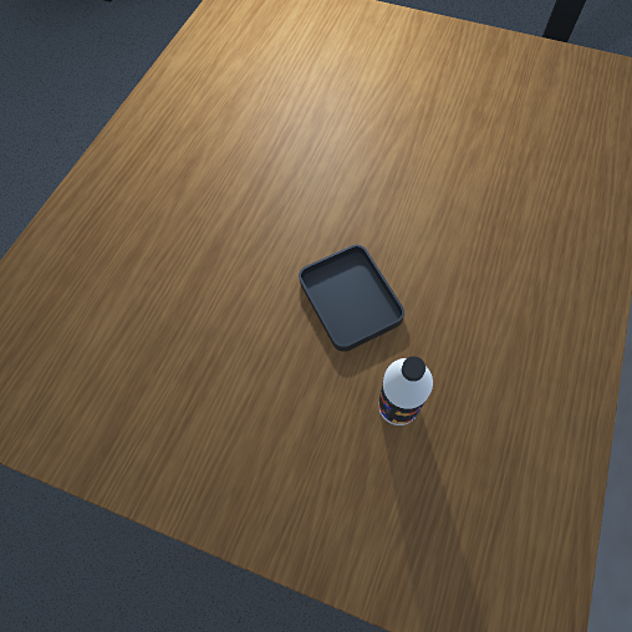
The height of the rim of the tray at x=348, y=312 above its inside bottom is 0.8in.
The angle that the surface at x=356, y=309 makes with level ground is 0°.
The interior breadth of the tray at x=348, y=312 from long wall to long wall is 5.2in.
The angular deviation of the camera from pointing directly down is 25°.
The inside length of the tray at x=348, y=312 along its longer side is 6.7in.
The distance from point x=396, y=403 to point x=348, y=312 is 9.8in.
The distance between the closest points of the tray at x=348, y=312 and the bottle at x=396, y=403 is 3.6in.
